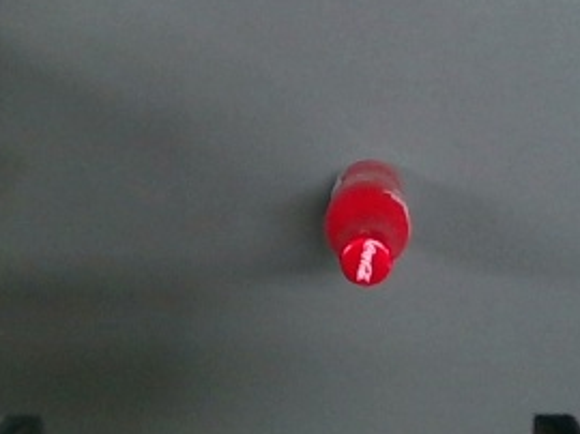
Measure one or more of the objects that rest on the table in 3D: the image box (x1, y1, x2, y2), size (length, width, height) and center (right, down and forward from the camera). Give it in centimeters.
red bottle: [324, 161, 410, 286], [4.8, 3.8, 18.8], [4.7, -0.5, 51.8] cm

